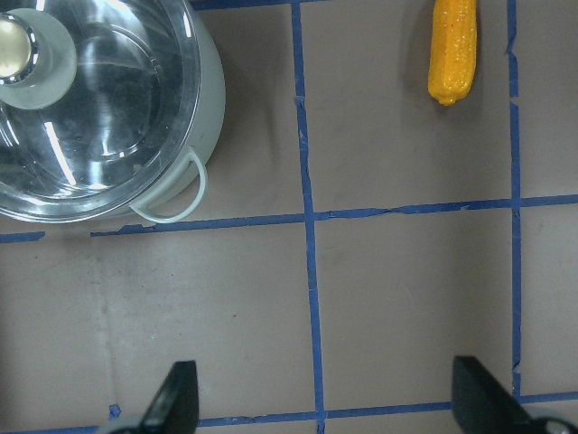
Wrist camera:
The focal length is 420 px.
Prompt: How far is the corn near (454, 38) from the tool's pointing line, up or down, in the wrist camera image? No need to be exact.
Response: up 21 cm

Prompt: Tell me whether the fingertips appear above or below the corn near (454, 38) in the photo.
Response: below

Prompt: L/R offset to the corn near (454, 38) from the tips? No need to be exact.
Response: right 15 cm

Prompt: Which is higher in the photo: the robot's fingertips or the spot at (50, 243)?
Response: the spot at (50, 243)

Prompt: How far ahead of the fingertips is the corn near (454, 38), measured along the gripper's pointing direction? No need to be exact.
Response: 28 cm

